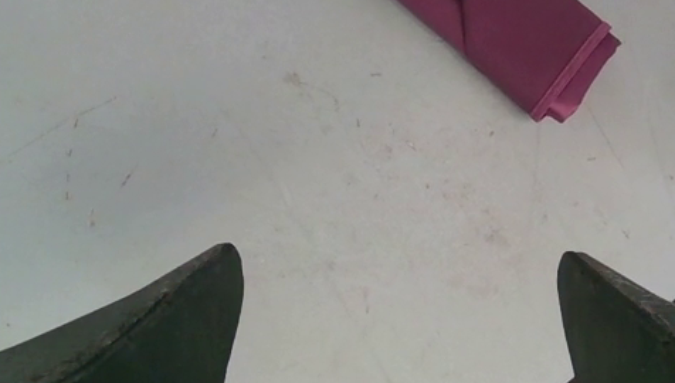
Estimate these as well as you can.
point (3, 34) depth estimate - 16 in
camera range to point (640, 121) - 17 in
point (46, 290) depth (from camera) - 15 in
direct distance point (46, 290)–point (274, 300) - 5 in
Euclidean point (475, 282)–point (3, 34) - 13 in
